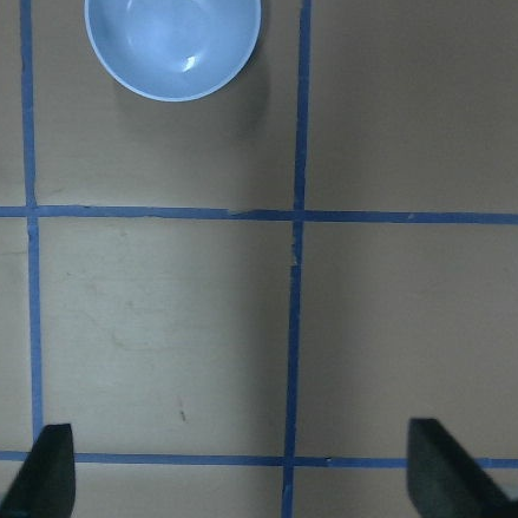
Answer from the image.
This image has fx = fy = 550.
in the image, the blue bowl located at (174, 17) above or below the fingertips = above
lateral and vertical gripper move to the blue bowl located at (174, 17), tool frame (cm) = left: 3.2 / up: 20.9
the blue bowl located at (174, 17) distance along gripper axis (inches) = 13.1
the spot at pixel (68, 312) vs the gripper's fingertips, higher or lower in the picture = higher
